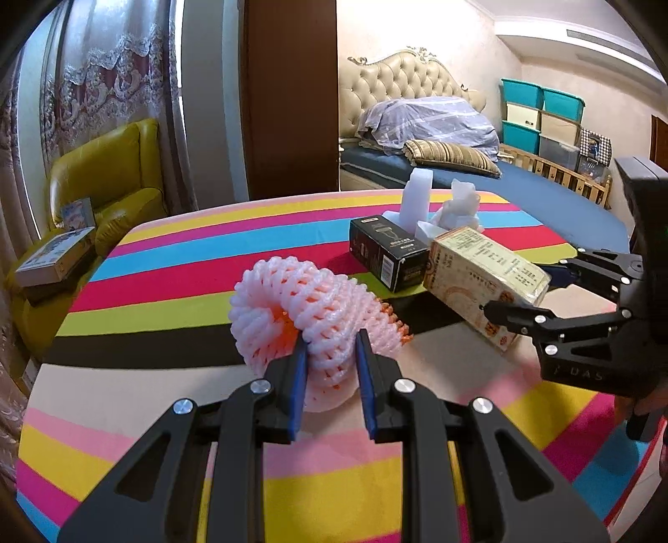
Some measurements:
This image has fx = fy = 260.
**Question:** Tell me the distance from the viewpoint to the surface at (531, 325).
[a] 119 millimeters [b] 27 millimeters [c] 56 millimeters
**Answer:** [a] 119 millimeters

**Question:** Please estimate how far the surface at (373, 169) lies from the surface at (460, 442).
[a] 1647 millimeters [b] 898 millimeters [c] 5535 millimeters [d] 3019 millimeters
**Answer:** [a] 1647 millimeters

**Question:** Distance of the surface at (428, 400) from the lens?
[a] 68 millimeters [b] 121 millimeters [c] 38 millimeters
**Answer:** [a] 68 millimeters

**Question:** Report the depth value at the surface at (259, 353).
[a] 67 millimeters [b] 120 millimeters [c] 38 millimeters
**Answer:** [b] 120 millimeters

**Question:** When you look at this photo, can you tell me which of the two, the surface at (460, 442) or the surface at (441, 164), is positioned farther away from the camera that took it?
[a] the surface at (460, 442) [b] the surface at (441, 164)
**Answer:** [b] the surface at (441, 164)

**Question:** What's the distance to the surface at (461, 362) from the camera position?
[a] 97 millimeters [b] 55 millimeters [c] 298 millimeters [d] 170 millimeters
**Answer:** [d] 170 millimeters

